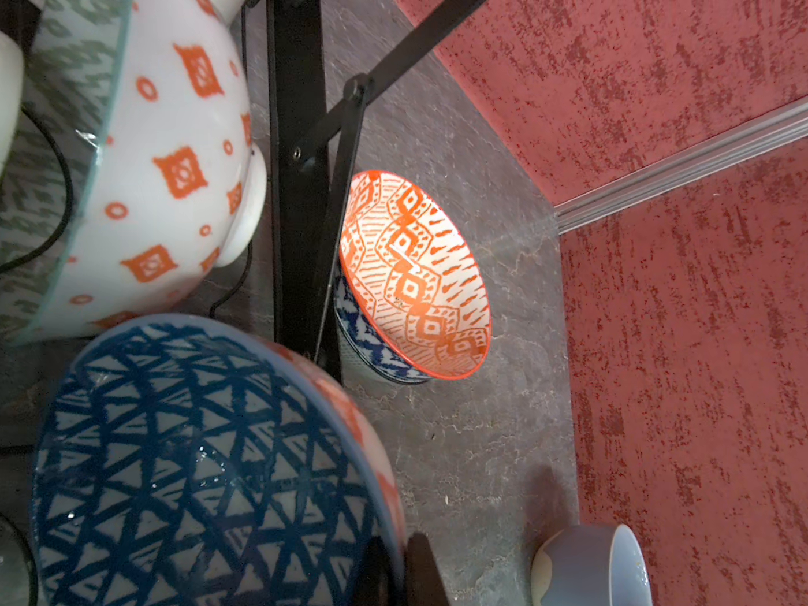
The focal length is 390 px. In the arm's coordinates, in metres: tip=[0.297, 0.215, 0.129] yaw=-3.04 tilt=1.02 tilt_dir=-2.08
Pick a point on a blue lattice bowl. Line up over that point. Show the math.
Blue lattice bowl: pixel (203, 498)
Going straight down, the gripper lands at: (251, 529)
Offset right in the image ≈ -0.014 m
Offset up in the image ≈ 0.009 m
Image right, in the arm's axes = (cos(yaw), sin(yaw)) = (cos(-3.04), sin(-3.04)) = (-0.995, -0.101)
Image up, in the arm's axes = (-sin(yaw), cos(yaw)) = (0.101, -0.995)
Move = offset right × image right + offset up × image up = -0.014 × (-0.995, -0.101) + 0.009 × (0.101, -0.995) = (0.015, -0.008) m
New position = tip + move = (0.297, 0.215) + (0.015, -0.008) = (0.312, 0.207) m
Length of the move = √(0.015² + (-0.008)²) = 0.017 m
Lined up to begin with (within 0.02 m)? 0.017 < 0.02, so yes
